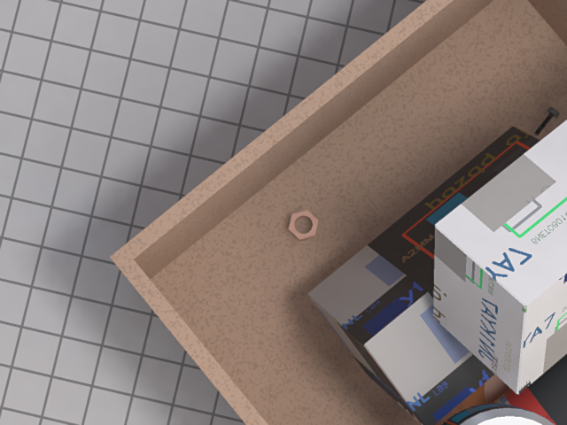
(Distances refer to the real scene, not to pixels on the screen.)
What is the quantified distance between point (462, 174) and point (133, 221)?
20.1 cm

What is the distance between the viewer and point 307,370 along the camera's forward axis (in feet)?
4.063

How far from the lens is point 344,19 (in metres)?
1.268

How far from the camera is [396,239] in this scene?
3.890ft

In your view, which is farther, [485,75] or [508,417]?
[485,75]

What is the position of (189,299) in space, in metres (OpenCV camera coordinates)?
(-0.056, 0.052, 1.244)

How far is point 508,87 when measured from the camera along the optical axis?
1258 millimetres

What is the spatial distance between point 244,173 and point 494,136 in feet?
0.600

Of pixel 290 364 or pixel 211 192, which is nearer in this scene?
pixel 211 192

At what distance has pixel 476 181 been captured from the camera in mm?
1184

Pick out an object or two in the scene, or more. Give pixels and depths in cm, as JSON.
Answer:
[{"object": "bolt", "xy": [551, 114], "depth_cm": 125.1}]

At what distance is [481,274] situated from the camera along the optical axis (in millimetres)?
1036

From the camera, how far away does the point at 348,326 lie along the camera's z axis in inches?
44.91

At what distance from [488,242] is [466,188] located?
0.149m

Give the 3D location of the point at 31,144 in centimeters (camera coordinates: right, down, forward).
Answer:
(-15.1, -4.1, 126.0)

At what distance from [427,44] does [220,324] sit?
8.06 inches

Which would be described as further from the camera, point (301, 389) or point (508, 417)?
point (301, 389)

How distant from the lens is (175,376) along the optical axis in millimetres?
1242
